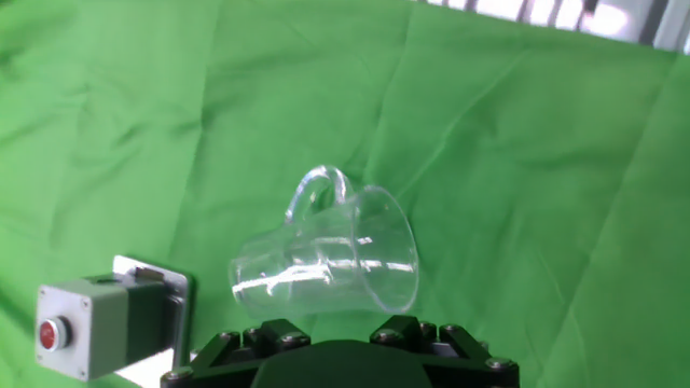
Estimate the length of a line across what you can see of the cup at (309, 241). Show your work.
Actual span ≈ 14.2 cm
Opposite edges: (243, 244), (413, 237)
Span in pixels = sqrt((413 - 243)^2 + (244 - 237)^2) = 170 px
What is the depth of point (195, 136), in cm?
48.6
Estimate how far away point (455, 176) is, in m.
0.372
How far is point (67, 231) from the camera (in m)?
0.580
